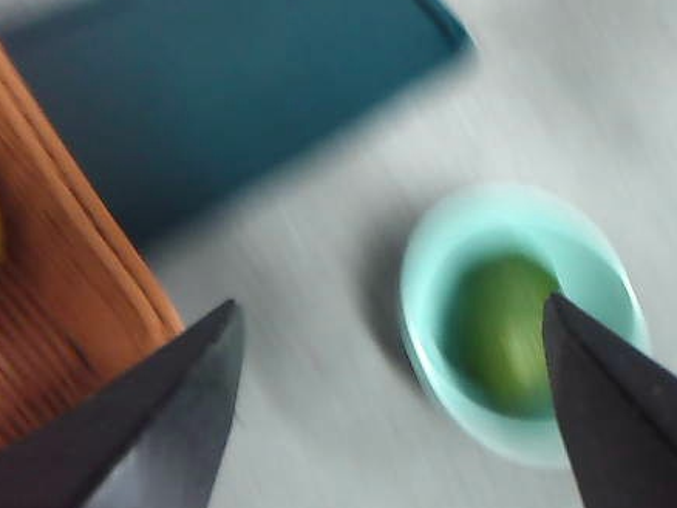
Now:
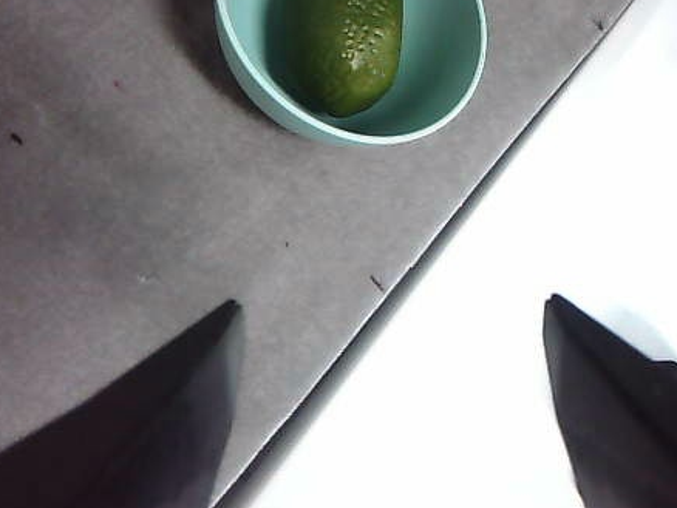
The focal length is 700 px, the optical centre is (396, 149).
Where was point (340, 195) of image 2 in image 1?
[500, 487]
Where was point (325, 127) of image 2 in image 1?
[493, 440]
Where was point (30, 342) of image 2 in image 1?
out of view
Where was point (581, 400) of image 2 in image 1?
on the gripper
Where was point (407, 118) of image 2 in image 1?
hidden
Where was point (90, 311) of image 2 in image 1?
out of view
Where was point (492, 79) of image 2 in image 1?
hidden
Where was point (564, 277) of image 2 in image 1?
out of view
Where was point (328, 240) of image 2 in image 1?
out of view
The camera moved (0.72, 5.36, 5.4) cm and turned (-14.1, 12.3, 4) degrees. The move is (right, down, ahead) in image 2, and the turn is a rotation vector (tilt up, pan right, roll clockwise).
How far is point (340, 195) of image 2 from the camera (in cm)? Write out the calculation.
Same point in image 1: (500, 487)
Lens distortion: small
Without the rotation = (500, 487) rotated by (14.1, -12.3, -4) degrees = (362, 289)
Disparity in y = 289 - 195 = 94 px
Pixels from centre = 289 - 149 = 140 px
Depth = (focal length · move down - pixels from centre · move ahead) / disparity = (700 · 5.36 - 140 · 5.4) / 94 = (3752 - 756) / 94 = 2996 / 94 = 31.9 cm
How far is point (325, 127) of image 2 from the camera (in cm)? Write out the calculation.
Same point in image 1: (493, 440)
Lens distortion: small
Without the rotation = (493, 440) rotated by (14.1, -12.3, -4) degrees = (353, 250)
Disparity in y = 250 - 127 = 123 px
Pixels from centre = 250 - 149 = 101 px
Depth = (focal length · move down - pixels from centre · move ahead) / disparity = (700 · 5.36 - 101 · 5.4) / 123 = (3752 - 545.4) / 123 = 3206.6 / 123 = 26.1 cm
